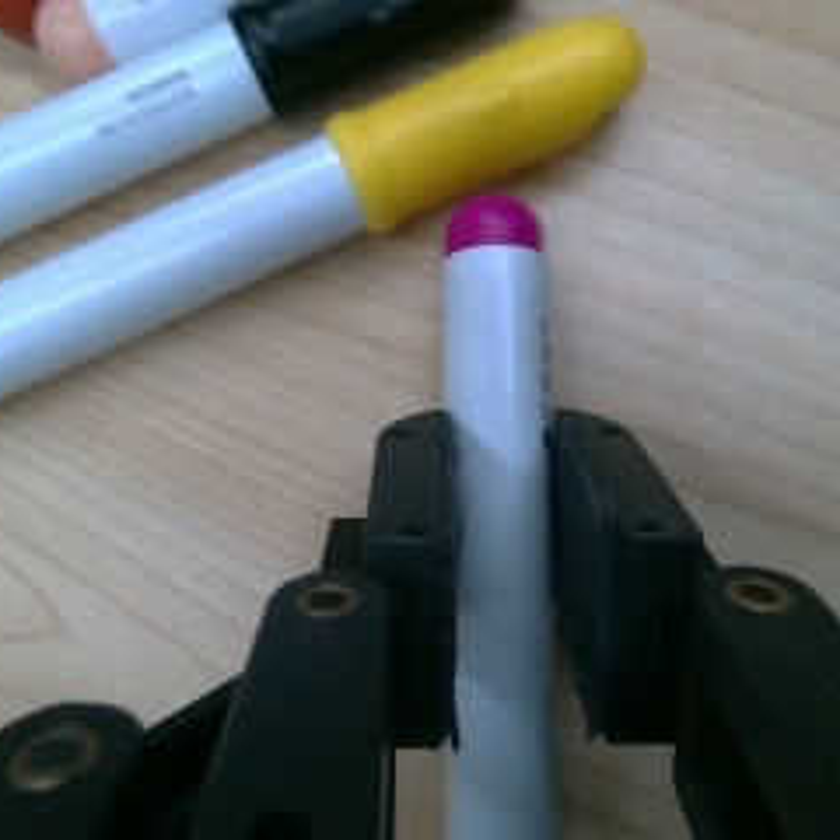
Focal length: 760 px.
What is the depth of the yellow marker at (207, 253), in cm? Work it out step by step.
True size ~ 1.4 cm
Edge pixels: (183, 202), (226, 294)
Size in the image = sqrt((226 - 183)**2 + (294 - 202)**2) = 102 px
Depth = focal length * true size / size in the image = 760 * 1.4 / 102 = 10.4 cm
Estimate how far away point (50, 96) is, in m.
0.124
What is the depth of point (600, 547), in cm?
7.2
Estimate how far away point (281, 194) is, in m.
0.107
